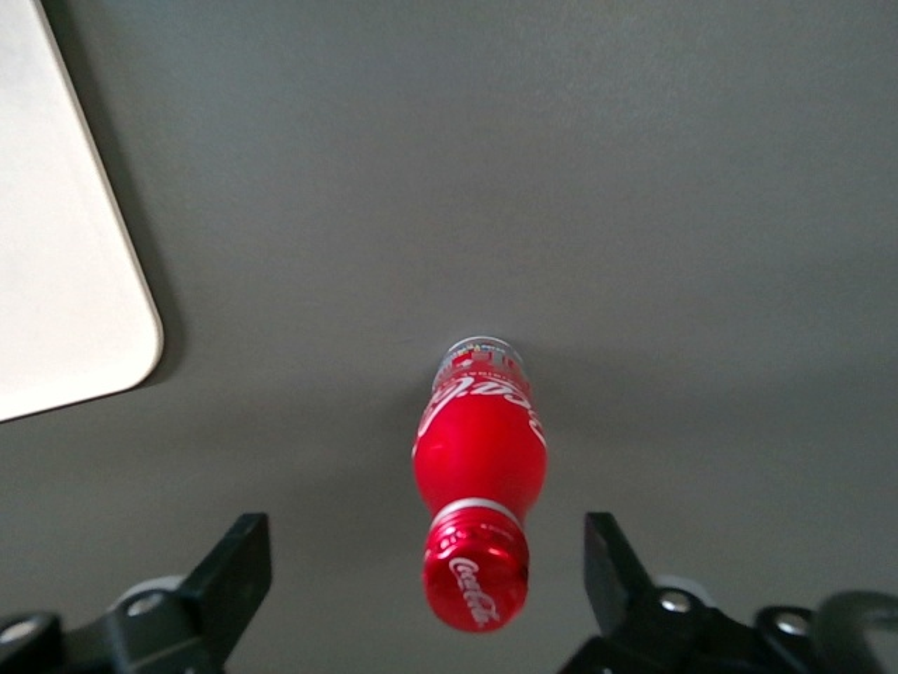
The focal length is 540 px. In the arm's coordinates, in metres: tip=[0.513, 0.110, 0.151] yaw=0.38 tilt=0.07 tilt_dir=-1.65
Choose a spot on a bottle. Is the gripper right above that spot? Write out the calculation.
Bottle: at (479, 455)
Going straight down, the gripper lands at: (428, 486)
Error right in the picture ≈ 0.017 m
Error up in the picture ≈ 0.009 m
Picture right, in the arm's axes = (cos(yaw), sin(yaw)) = (cos(0.38), sin(0.38)) = (0.929, 0.371)
Picture up, in the arm's axes = (-sin(yaw), cos(yaw)) = (-0.371, 0.929)
Move = error right × picture right + error up × picture up = 0.017 × (0.929, 0.371) + 0.009 × (-0.371, 0.929) = (0.012, 0.015) m
New position = tip + move = (0.513, 0.110) + (0.012, 0.015) = (0.525, 0.125) m
Length of the move = √(0.012² + 0.015²) = 0.019 m
Lined up (within 0.02 m)? 0.019 < 0.02, so yes
